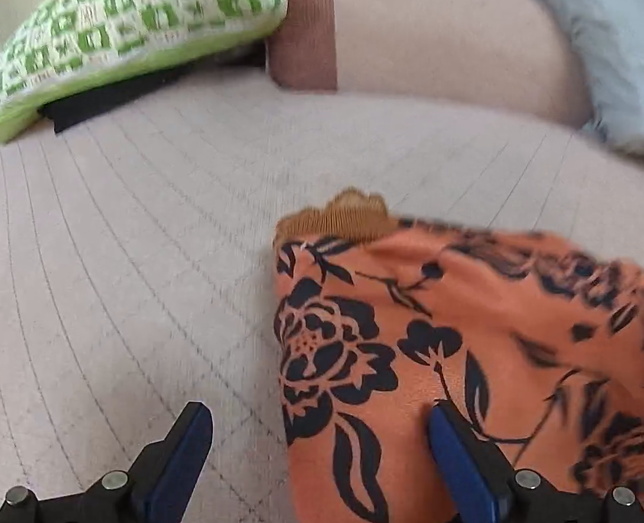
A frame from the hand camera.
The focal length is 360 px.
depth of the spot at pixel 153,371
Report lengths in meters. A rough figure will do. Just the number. 0.19
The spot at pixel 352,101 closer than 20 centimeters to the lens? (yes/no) no
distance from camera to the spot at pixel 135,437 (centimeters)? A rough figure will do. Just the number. 16
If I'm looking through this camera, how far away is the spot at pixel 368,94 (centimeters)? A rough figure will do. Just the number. 48
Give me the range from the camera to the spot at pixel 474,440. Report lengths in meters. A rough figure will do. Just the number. 0.09
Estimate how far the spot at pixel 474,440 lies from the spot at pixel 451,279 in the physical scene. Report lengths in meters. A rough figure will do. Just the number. 0.10
